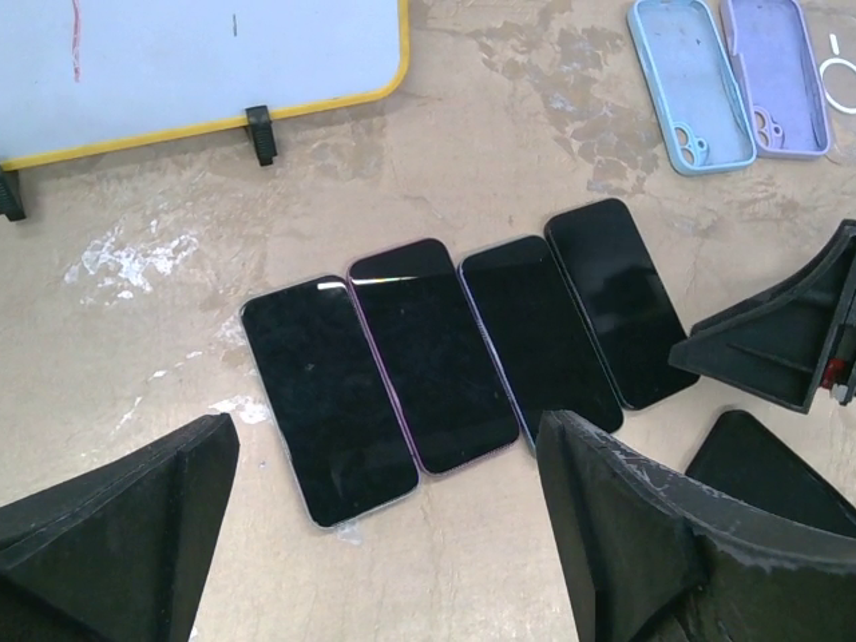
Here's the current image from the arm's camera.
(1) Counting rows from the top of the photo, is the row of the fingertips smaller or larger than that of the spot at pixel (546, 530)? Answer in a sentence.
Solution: The row number is smaller for the fingertips.
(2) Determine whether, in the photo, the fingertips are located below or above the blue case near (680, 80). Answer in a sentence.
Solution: In the photo, the fingertips are below the blue case near (680, 80).
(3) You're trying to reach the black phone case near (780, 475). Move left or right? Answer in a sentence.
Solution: In this image, the black phone case near (780, 475) sits on the gripper's right.
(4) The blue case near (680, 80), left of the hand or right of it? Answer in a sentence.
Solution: The blue case near (680, 80) lies to the gripper's right.
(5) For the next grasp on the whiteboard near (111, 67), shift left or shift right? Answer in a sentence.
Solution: Relative to my fingers, the whiteboard near (111, 67) is on my left.
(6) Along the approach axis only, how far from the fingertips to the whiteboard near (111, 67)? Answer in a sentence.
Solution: In the pointing direction, the distance still to close between the jaws and the whiteboard near (111, 67) is 0.230 metres.
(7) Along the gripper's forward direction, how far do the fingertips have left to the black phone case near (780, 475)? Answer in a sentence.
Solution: Projected onto the approach axis, the distance from the fingertips to the black phone case near (780, 475) comes to 0.114 metres.
